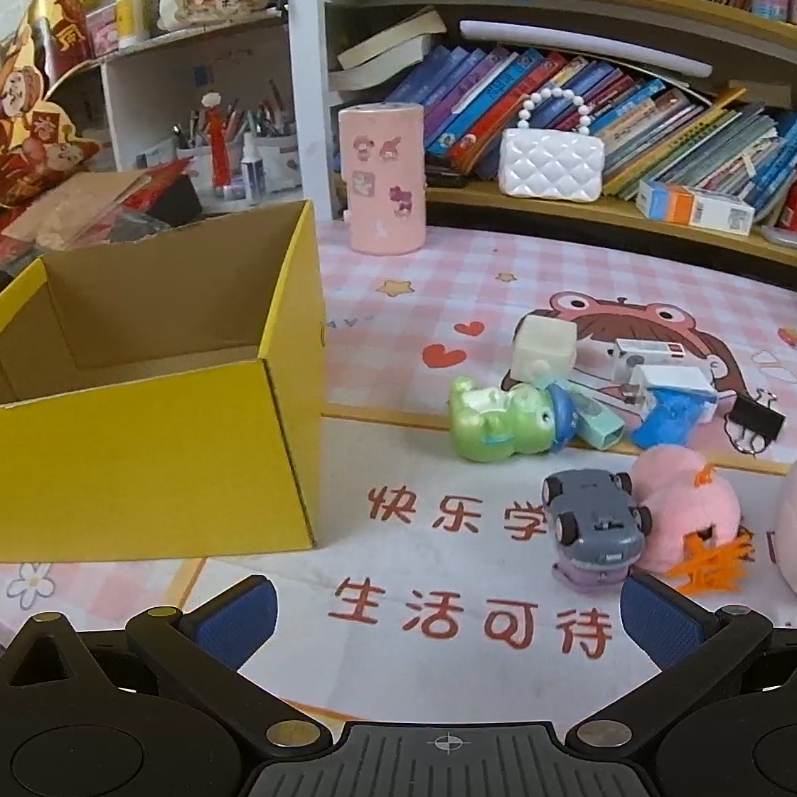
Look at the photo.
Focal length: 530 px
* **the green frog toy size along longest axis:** 0.073 meters
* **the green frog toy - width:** 0.042 meters
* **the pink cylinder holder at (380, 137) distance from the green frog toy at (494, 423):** 0.347 meters
